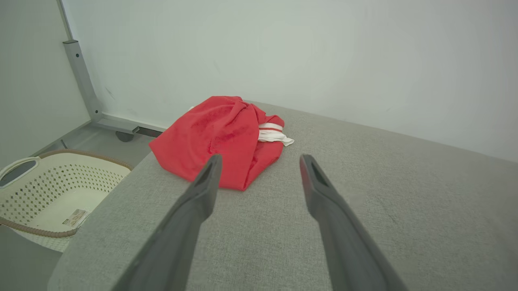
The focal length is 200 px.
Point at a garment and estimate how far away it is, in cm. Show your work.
Pixel: (220, 137)
Opposite edges: (184, 179), (259, 108)
Size in pixels = sqrt((259 - 184)**2 + (179 - 108)**2) = 103 px
True size ~ 15.1 cm
Depth = focal length * true size / size in pixels = 200 * 15.1 / 103 = 29.3 cm
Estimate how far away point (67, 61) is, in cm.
61.9
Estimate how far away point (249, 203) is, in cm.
24.3
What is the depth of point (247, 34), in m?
0.568
